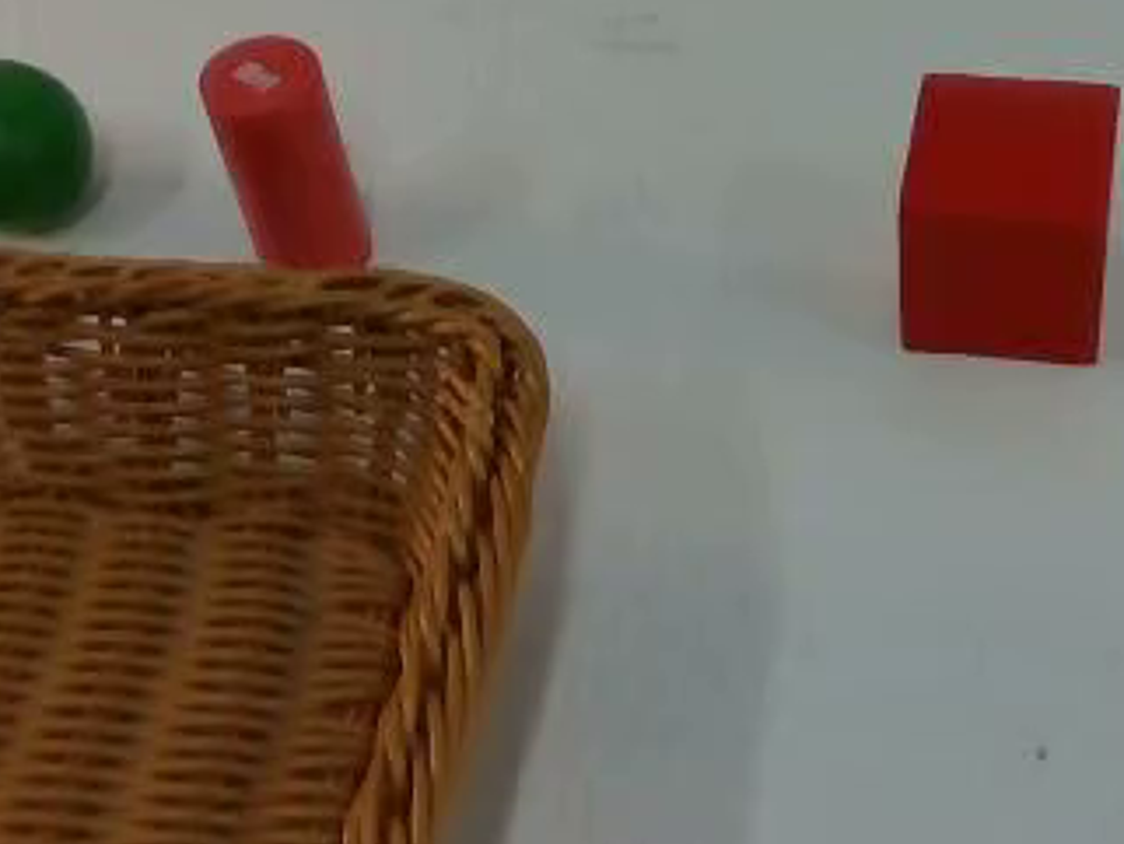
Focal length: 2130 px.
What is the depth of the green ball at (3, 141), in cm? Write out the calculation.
Physical size ≈ 4.1 cm
Opposite edges: (3, 61), (3, 225)
Size in pixels = 225 − 61 = 164 px
Distance = focal length × physical size / size in pixels = 2130 × 4.1 / 164 = 53.2 cm
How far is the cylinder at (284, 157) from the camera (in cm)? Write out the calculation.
Physical size ≈ 2.8 cm
Opposite edges: (228, 174), (342, 141)
Size in pixels = √((342 − 228)² + (174 − 141)²) = 119 px
Distance = focal length × physical size / size in pixels = 2130 × 2.8 / 119 = 50.1 cm
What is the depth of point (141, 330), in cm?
46.2
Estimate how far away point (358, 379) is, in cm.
46.2
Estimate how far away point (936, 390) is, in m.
0.51
